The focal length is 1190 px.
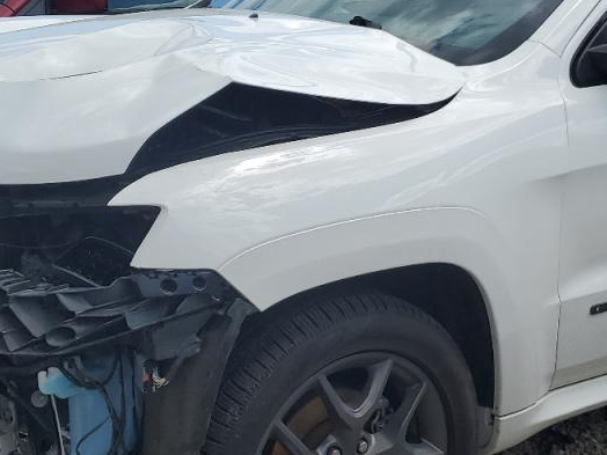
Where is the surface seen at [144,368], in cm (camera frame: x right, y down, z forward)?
(-33, 30, 254)

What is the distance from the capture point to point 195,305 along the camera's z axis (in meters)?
2.50

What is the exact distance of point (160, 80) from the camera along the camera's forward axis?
2.63 m

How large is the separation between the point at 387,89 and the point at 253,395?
0.78 meters

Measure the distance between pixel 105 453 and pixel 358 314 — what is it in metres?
0.63

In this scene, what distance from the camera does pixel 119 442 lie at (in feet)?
8.53

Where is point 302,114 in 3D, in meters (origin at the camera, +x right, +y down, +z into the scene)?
(0.00, -0.26, 2.78)

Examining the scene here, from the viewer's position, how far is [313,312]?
2678 millimetres

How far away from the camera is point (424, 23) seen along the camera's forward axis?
3.25 m

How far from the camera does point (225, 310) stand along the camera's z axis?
2536mm

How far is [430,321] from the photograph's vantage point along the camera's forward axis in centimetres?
285

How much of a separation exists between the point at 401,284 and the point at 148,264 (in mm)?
734

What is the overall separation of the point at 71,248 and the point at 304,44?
736 mm

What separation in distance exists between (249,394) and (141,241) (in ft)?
1.32

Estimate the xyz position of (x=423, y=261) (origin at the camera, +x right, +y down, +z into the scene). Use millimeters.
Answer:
(280, 78, 2756)

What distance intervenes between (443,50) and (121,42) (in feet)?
2.75

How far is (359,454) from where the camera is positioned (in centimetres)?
283

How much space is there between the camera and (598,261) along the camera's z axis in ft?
10.2
